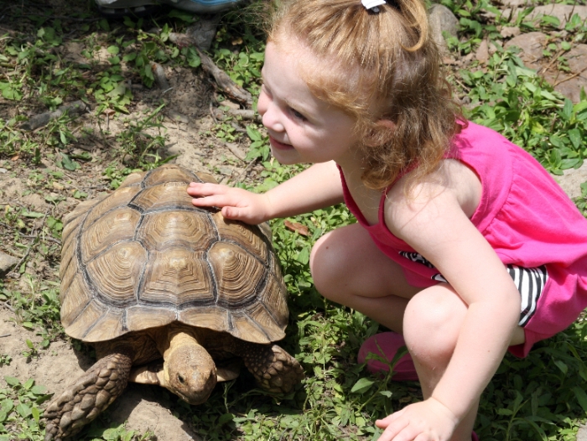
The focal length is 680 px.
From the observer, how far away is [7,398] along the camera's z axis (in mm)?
2582

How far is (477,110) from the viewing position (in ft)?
13.5

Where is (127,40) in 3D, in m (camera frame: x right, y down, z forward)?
(-1.07, -1.17, 4.43)

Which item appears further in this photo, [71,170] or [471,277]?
[71,170]

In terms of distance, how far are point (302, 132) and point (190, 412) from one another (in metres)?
1.24

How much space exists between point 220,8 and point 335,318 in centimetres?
243

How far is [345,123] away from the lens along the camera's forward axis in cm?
204

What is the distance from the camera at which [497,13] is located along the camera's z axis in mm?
4863

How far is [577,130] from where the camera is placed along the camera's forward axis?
12.6 ft

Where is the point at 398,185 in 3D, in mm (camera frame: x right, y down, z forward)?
(332, -110, 2160)

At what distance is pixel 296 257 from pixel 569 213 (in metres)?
1.30

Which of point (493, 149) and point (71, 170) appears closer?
point (493, 149)

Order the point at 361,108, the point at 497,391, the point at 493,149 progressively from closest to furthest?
1. the point at 361,108
2. the point at 493,149
3. the point at 497,391

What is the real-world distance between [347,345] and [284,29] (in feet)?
4.88

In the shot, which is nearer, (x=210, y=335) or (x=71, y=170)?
(x=210, y=335)

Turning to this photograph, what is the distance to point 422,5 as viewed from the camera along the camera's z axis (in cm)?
205

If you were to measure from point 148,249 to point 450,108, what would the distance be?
124 cm

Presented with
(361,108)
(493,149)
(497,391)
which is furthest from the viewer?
(497,391)

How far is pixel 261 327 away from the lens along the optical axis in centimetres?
262

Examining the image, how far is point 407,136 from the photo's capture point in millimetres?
2086

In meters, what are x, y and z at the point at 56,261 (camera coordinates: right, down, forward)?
(-1.10, 0.19, 3.17)

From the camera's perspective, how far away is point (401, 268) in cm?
273

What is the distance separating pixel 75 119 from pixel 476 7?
114 inches
